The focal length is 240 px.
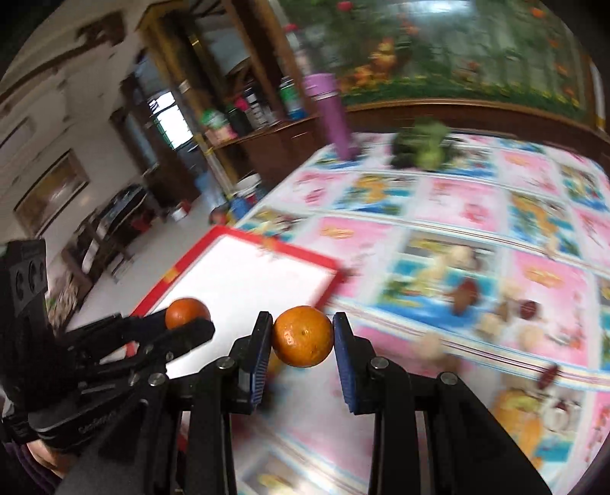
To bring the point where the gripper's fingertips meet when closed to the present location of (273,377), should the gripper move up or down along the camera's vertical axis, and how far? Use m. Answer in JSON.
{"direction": "down", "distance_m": 0.080}

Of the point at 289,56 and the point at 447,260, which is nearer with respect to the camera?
the point at 447,260

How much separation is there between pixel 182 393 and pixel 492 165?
51.9cm

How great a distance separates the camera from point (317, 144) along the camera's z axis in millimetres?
1422

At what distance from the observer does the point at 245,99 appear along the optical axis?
1495 mm

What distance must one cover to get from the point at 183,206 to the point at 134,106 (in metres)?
1.831

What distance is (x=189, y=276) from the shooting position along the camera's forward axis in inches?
14.39

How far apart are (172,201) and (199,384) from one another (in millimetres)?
4299

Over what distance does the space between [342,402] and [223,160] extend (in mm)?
2171

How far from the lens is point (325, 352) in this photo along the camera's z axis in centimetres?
10.4

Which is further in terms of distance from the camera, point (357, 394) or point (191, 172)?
point (191, 172)

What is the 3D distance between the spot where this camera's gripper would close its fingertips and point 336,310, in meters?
0.119

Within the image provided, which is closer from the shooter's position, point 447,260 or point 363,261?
point 447,260

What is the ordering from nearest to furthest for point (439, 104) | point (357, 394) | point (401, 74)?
point (357, 394) → point (439, 104) → point (401, 74)

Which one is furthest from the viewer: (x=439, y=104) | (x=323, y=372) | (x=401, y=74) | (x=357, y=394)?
(x=401, y=74)

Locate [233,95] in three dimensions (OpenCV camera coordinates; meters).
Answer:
(-0.616, -1.457, 1.672)

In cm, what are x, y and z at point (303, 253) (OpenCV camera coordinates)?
(0.2, -0.5, 28.4)

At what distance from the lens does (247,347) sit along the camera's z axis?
0.294 ft

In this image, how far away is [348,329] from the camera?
9.8 cm

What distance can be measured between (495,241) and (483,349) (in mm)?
140

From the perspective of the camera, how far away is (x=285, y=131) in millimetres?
1342

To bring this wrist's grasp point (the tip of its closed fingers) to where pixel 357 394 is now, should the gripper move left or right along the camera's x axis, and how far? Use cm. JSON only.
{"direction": "right", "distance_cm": 1.7}

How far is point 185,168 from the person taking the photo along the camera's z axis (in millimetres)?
3174

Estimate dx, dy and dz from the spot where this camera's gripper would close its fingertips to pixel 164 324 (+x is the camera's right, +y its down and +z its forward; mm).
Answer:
(-99, 11, 12)

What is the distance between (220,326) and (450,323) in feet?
0.832

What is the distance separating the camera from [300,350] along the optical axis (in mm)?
100

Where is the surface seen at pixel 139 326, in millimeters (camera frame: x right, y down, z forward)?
(-115, 49, 132)
